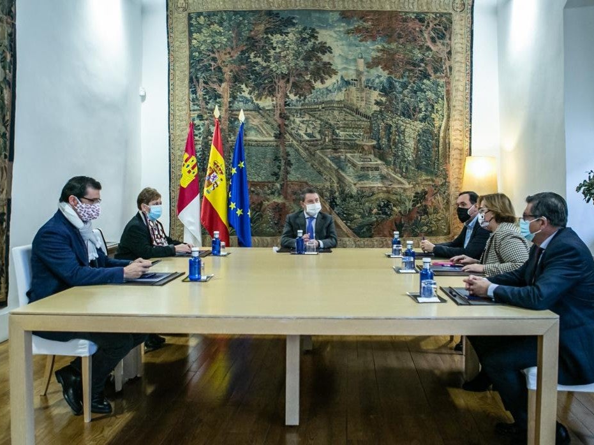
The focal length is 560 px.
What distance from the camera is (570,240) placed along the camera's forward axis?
250cm

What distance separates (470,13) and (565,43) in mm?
2105

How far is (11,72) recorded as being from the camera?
14.1 ft

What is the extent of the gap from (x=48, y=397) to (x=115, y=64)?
13.9ft

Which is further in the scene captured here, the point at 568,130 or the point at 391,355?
the point at 568,130

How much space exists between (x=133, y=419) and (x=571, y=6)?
5.10 m

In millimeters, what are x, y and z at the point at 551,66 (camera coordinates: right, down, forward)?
(2484, -1523, 5478)

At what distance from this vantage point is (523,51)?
20.5ft

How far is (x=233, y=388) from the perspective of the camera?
3353 mm

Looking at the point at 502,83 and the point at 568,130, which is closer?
the point at 568,130

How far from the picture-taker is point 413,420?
2893 millimetres

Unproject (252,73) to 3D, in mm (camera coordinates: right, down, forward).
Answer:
(-564, -1878, 7002)

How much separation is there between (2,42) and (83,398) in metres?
2.86

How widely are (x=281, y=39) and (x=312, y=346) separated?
4.22m

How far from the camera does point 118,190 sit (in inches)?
254

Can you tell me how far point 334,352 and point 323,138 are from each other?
3.51 m

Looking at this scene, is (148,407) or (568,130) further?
(568,130)

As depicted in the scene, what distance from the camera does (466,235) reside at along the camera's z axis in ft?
15.1

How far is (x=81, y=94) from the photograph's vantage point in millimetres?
5491

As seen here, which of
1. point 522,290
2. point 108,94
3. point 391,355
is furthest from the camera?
point 108,94

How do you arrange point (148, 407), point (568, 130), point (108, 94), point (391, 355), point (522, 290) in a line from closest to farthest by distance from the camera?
point (522, 290)
point (148, 407)
point (391, 355)
point (568, 130)
point (108, 94)

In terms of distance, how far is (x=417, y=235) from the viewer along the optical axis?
7.07 metres

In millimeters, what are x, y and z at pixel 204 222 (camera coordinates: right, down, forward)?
(-1100, -4, 6586)
